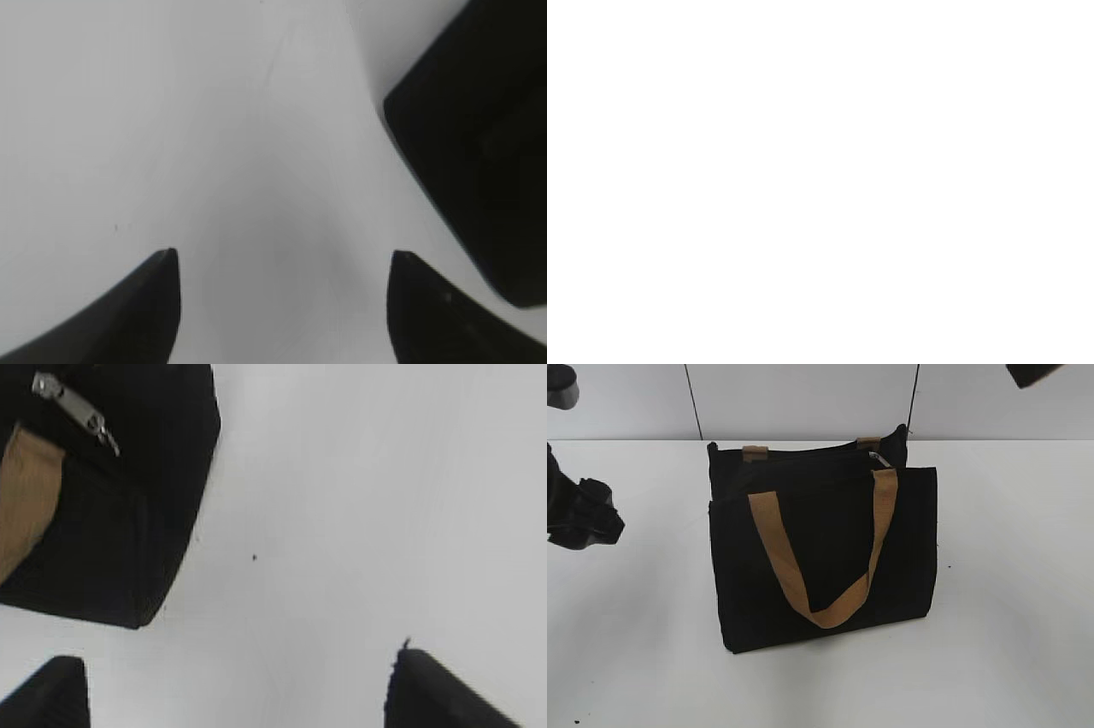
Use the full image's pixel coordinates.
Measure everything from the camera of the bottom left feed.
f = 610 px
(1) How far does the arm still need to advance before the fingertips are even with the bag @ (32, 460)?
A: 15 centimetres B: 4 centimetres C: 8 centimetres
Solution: A: 15 centimetres
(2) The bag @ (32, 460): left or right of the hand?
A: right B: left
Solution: B: left
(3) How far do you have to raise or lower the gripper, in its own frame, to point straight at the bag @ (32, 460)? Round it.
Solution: 1 centimetre up.
